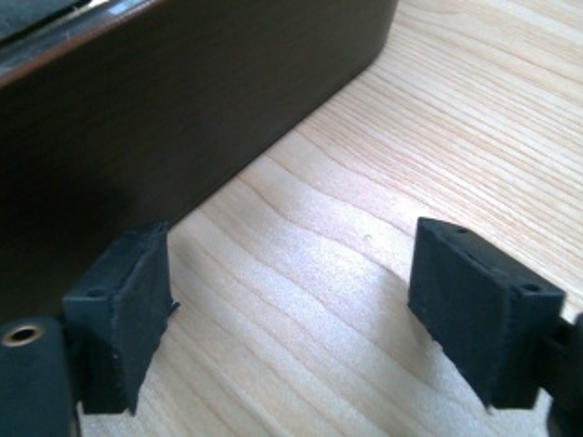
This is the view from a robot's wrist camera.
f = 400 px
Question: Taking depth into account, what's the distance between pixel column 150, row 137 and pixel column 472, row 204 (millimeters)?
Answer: 96 mm.

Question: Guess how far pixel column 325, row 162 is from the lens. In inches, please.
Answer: 5.1 in.

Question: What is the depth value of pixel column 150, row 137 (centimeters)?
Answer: 8.1 cm.

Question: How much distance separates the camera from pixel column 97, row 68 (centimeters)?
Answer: 6.2 cm.

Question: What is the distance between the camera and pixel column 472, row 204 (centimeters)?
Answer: 12.5 cm.

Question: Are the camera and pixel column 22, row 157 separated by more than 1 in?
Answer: Yes.

